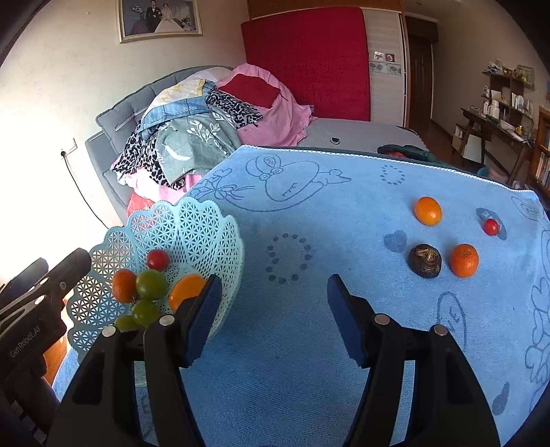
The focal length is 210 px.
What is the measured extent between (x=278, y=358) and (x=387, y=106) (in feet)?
10.914

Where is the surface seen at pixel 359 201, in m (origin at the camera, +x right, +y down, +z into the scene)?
(0.121, -0.033, 0.276)

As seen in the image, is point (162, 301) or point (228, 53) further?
point (228, 53)

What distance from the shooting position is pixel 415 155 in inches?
26.21

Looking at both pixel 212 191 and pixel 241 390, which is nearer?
pixel 241 390

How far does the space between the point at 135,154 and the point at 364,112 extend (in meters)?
2.691

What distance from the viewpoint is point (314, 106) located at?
8.406 ft

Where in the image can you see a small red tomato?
[491, 226]

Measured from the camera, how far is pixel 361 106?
2.333 meters

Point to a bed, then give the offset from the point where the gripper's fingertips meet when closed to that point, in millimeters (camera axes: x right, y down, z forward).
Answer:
[102, 144], offset (-1205, -607, 930)

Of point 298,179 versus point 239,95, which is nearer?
point 298,179

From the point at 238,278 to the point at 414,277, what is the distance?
0.176m

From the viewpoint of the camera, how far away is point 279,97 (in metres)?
1.537

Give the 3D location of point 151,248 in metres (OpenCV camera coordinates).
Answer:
(-0.155, 0.030, 0.239)

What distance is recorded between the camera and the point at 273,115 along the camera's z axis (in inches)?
51.57

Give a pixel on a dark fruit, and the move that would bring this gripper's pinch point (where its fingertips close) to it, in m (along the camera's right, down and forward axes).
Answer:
(424, 261), offset (0.152, -0.001, 0.042)

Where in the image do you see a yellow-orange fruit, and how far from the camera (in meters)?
(428, 210), 0.213 meters

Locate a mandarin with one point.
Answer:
[463, 260]

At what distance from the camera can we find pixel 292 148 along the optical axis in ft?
1.499

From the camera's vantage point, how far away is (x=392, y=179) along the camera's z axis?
314mm

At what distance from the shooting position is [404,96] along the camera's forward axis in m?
2.209

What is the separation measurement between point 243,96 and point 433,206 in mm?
1516
